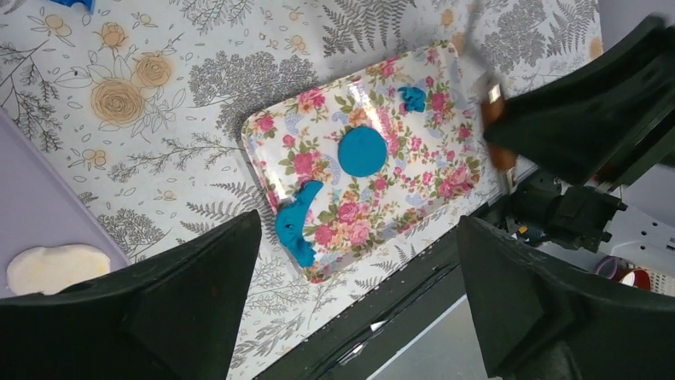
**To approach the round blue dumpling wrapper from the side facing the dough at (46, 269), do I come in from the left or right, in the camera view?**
left

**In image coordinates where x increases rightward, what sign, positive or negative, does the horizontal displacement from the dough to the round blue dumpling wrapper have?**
positive

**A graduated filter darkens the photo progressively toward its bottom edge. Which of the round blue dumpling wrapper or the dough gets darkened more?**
the dough

